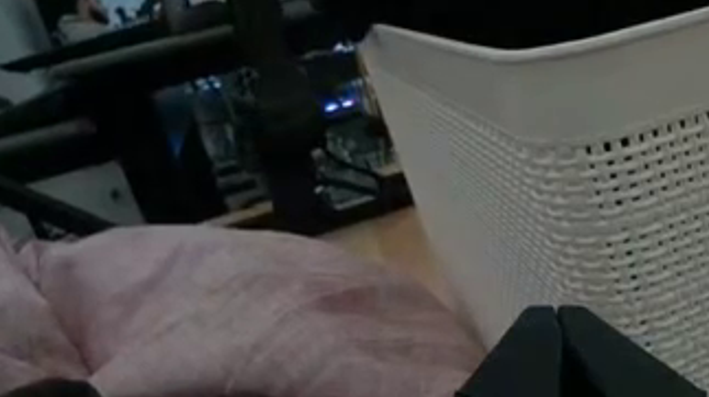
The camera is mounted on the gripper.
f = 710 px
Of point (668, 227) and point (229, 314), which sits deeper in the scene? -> Point (229, 314).
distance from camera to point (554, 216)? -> 7.6 inches.
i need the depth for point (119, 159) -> 43.4 inches.
